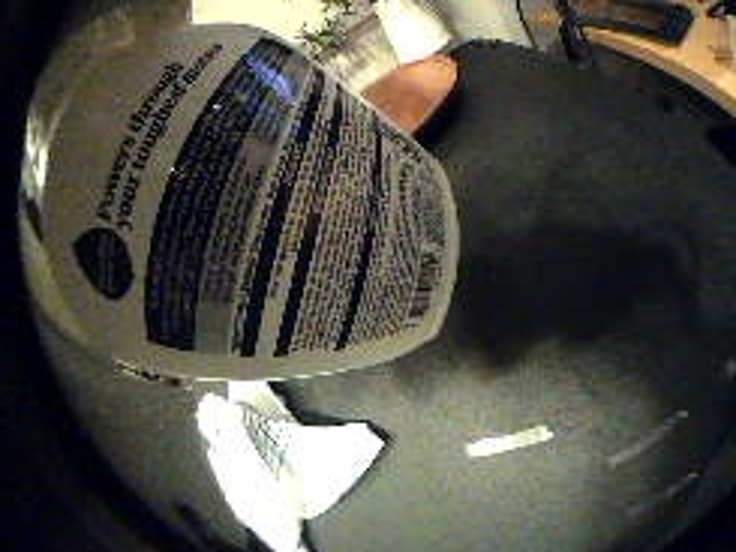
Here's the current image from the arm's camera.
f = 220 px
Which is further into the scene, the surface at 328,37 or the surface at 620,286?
The surface at 328,37.

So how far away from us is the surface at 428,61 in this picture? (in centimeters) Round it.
Approximately 23 cm.

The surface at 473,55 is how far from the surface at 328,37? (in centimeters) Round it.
Approximately 26 cm.

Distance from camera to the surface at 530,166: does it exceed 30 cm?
No.

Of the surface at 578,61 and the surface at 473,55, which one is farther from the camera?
The surface at 473,55.

